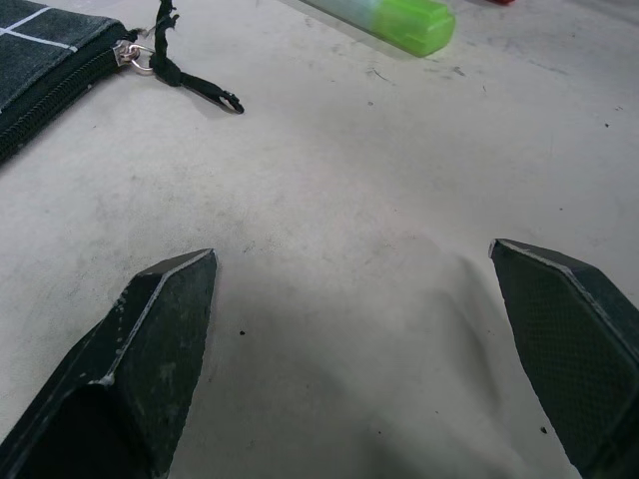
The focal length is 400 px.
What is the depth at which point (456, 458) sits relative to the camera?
0.263ft

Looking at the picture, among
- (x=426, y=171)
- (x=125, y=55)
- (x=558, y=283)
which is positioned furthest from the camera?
(x=125, y=55)

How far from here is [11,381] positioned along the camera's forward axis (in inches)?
3.37

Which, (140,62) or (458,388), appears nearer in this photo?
(458,388)

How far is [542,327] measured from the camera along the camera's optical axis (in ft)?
0.255

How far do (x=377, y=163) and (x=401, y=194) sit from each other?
0.050ft

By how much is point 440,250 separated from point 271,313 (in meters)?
0.049

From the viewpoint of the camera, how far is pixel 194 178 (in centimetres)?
12.6

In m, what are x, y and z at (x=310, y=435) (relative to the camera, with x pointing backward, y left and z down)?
(-0.082, 0.002, 0.041)

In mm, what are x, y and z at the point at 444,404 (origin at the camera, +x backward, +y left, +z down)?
(-85, -27, 35)

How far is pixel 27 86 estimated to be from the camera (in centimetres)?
13.0

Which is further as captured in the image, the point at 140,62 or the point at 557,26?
the point at 557,26

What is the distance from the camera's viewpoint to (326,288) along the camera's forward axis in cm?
10.2

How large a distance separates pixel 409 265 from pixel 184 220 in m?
0.066

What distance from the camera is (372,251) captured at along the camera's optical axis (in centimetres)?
10.9

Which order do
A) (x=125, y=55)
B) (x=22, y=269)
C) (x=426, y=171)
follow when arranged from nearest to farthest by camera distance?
1. (x=22, y=269)
2. (x=426, y=171)
3. (x=125, y=55)

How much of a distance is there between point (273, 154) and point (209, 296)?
0.057 meters

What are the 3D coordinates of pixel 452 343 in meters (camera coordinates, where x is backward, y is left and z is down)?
(-0.094, -0.032, 0.025)

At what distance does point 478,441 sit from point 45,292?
4.29 inches

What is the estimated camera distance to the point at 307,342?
0.093 m

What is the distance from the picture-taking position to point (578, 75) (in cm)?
17.0

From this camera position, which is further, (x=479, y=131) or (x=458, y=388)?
(x=479, y=131)

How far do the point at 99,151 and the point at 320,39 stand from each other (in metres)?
0.110
